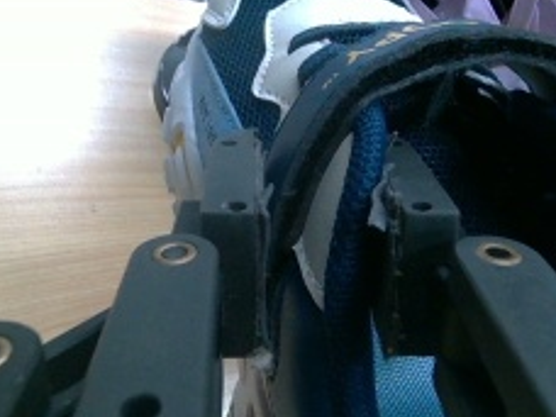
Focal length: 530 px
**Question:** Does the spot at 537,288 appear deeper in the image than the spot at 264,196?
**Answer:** no

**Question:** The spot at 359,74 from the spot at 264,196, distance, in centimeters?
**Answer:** 2.7

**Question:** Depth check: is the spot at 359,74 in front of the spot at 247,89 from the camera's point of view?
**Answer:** yes

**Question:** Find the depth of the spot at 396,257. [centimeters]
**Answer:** 8.2

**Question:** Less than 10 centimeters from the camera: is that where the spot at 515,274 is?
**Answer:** yes

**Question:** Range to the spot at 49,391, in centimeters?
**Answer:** 6.5

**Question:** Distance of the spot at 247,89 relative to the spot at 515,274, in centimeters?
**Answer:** 9.0

